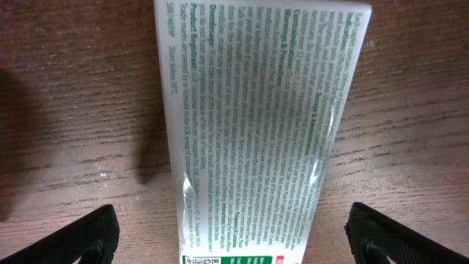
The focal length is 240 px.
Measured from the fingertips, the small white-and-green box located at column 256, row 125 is five centimetres away.
